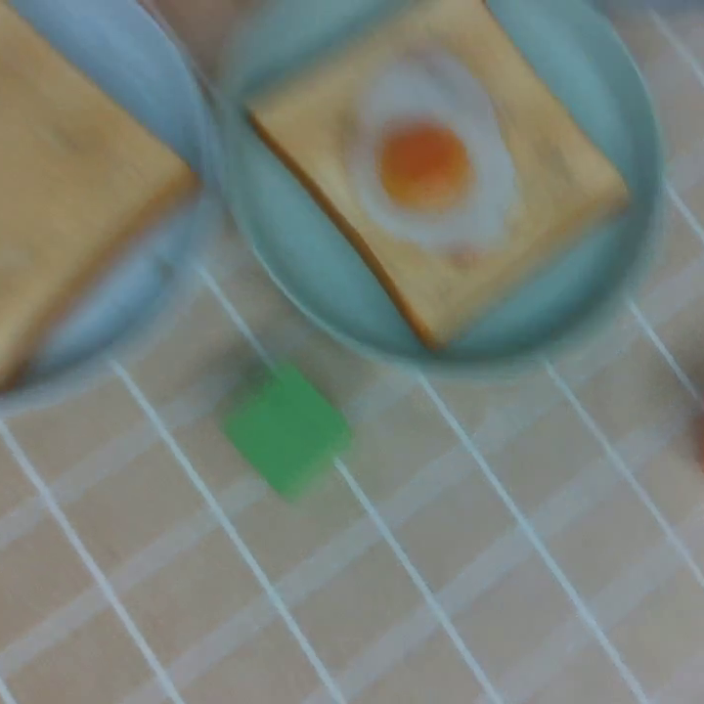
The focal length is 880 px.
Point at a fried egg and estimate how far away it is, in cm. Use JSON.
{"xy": [430, 157], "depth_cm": 36.8}
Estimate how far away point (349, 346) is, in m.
0.364
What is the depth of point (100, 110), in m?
0.353
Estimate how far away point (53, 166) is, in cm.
34.5
